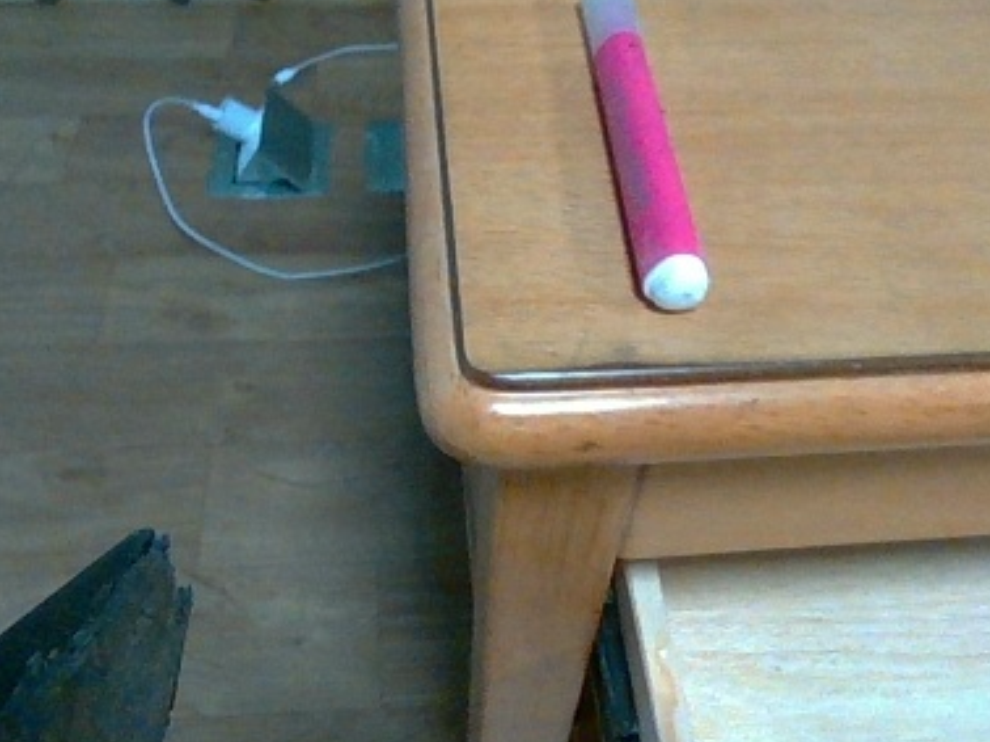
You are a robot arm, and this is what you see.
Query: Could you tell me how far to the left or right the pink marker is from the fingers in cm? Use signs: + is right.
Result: 3
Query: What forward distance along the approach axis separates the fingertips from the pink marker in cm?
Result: 18
